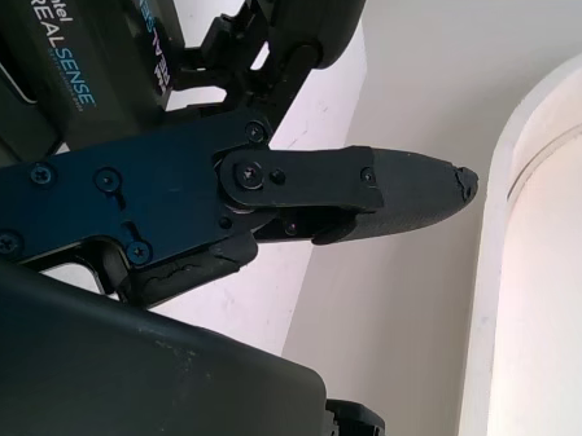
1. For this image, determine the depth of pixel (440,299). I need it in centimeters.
I'd say 86.3 centimeters.
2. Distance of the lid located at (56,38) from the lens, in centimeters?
Around 20.8 centimeters.
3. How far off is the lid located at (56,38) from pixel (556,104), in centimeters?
That's roughly 93.9 centimeters.
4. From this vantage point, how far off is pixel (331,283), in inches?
Approximately 36.7 inches.
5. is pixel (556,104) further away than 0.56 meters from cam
Yep
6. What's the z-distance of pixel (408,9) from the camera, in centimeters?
Maybe 125.9 centimeters.
